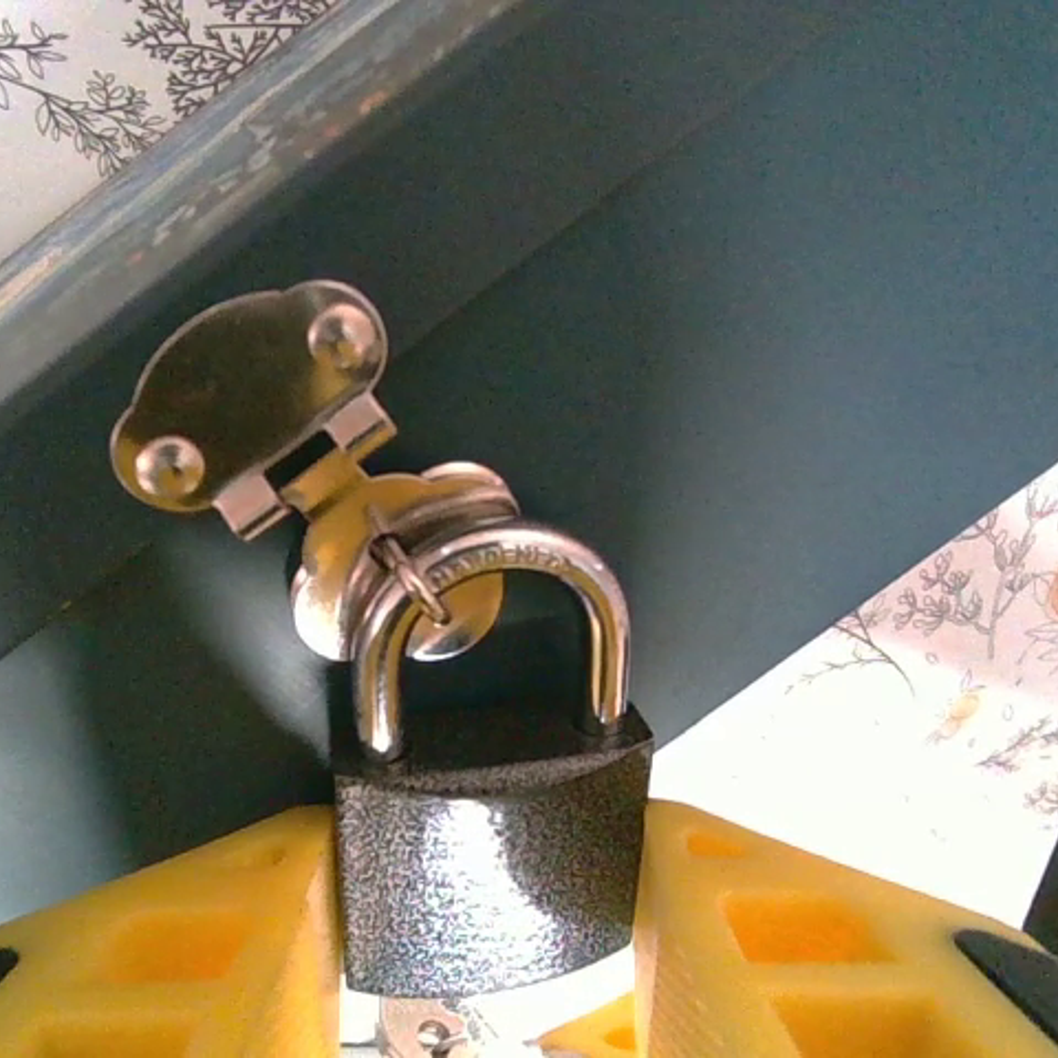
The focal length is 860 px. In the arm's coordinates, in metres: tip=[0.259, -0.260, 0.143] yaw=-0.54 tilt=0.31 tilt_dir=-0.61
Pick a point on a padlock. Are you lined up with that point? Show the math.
Padlock: at (490, 825)
Going straight down, the gripper lands at: (482, 844)
Gap right in the picture ≈ -0.001 m
Gap up in the picture ≈ 0.012 m
Picture right, in the arm's axes = (cos(yaw), sin(yaw)) = (cos(-0.54), sin(-0.54)) = (0.858, -0.514)
Picture up, in the arm's axes = (-sin(yaw), cos(yaw)) = (0.514, 0.858)
Move = gap right × picture right + gap up × picture up = -0.001 × (0.858, -0.514) + 0.012 × (0.514, 0.858) = (0.005, 0.011) m
Target = tip + move = (0.259, -0.260) + (0.005, 0.011) = (0.264, -0.249) m
Distance to move = √(0.005² + 0.011²) = 0.012 m
Lined up (within 0.02 m)? 0.012 < 0.02, so yes
